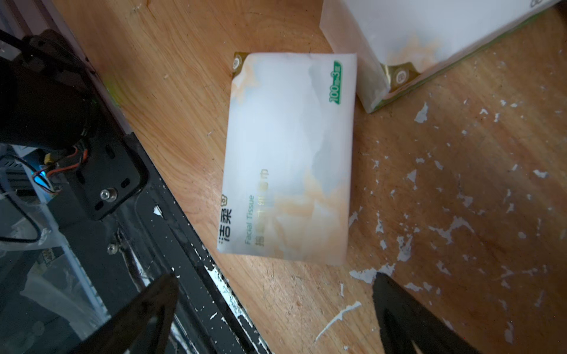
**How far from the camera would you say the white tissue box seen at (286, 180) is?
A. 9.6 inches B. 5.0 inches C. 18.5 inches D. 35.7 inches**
B

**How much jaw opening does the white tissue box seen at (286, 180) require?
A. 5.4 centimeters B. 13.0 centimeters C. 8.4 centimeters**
C

